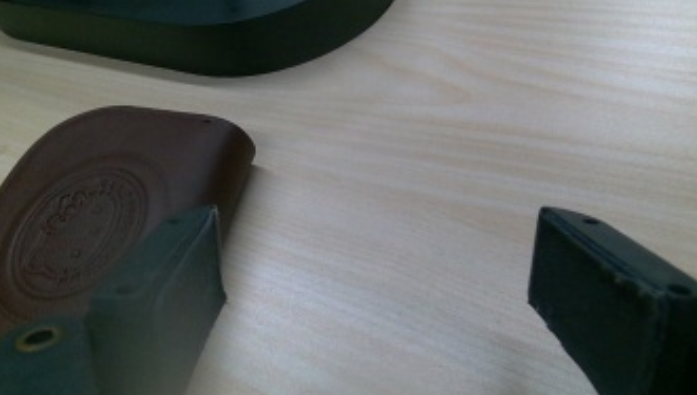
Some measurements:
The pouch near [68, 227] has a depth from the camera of 15 cm.
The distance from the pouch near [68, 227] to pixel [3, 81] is 17 cm.
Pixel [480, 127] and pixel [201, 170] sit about 10 cm from each other.
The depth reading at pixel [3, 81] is 25 cm.
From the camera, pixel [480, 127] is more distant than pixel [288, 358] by 4 cm.
